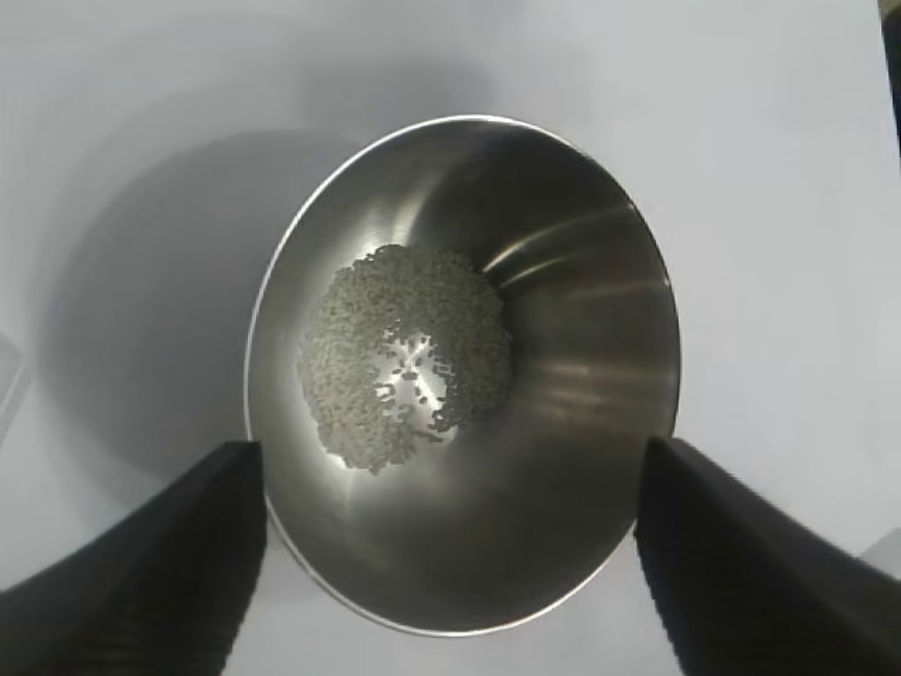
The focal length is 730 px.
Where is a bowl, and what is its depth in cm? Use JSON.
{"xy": [465, 541], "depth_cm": 33.5}
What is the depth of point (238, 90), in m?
0.35
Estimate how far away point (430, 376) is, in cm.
38.0
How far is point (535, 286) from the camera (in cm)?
37.8
